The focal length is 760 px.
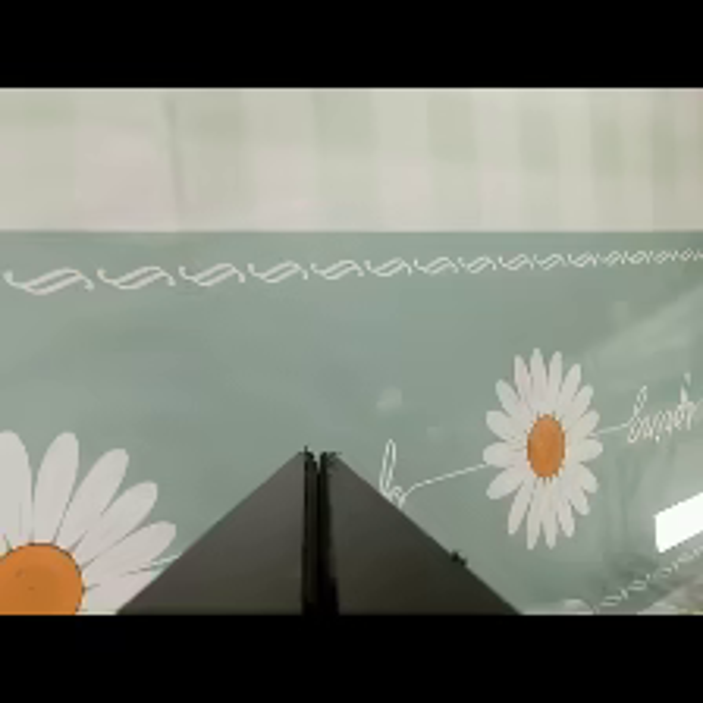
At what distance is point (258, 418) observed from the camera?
33.9cm

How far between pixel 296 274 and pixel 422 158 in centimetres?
10.9

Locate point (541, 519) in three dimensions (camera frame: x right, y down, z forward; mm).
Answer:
(132, 97, 467)

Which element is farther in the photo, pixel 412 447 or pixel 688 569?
pixel 688 569

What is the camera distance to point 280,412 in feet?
1.137

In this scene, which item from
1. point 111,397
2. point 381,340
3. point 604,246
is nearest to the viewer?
point 111,397

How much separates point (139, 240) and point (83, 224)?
0.077ft

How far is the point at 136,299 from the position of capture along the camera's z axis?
0.996ft

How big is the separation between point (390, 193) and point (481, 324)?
0.319 ft

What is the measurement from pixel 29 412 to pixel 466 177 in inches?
10.70

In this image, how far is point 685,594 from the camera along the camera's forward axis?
573 mm

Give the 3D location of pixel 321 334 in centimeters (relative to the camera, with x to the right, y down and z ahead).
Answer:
(-0.3, -1.4, 36.2)

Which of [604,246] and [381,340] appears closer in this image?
[381,340]

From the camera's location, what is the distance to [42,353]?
280 mm

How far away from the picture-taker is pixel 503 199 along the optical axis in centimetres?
45.0

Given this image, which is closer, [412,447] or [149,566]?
[149,566]

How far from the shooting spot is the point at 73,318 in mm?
288

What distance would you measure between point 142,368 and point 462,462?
199 millimetres

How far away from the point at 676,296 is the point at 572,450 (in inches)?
6.86

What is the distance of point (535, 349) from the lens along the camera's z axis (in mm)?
466

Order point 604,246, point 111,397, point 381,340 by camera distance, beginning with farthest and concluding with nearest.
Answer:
point 604,246 → point 381,340 → point 111,397

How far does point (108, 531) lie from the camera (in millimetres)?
296

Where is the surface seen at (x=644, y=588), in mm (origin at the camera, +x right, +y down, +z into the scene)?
(226, 161, 538)
